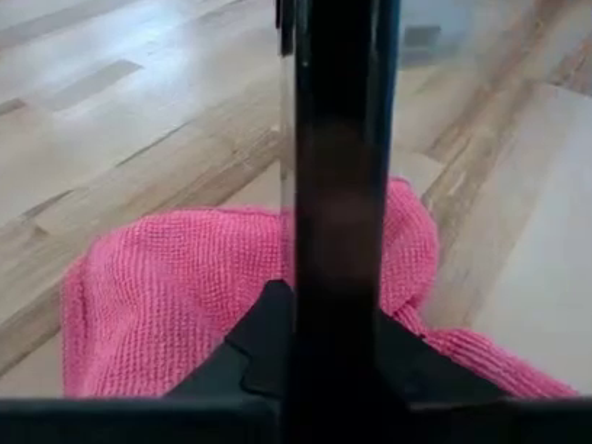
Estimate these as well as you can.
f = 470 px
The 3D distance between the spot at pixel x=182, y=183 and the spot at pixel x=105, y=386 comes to 11.8 centimeters.
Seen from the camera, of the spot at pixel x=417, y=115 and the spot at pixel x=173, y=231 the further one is the spot at pixel x=417, y=115.
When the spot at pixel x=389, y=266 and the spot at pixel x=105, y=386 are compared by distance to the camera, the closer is the spot at pixel x=105, y=386.
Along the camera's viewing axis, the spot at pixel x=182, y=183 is 22.2 centimeters out.
